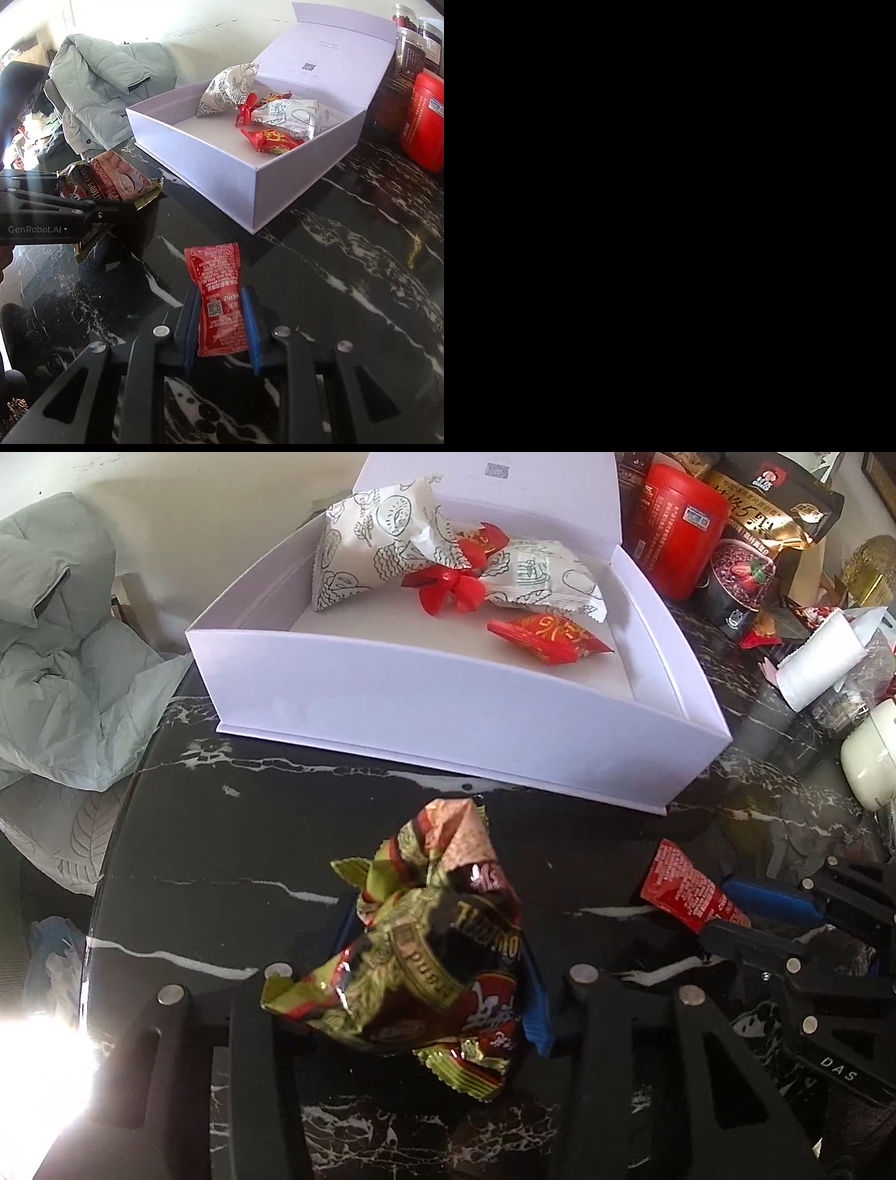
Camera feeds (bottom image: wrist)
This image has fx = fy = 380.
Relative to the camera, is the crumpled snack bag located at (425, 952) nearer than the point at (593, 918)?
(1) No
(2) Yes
(2) Yes
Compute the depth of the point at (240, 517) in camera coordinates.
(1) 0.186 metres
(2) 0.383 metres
(2) 0.383 metres
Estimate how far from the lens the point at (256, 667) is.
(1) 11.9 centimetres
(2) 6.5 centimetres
(1) 11.9 centimetres
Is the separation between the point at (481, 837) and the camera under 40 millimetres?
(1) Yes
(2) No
(2) No
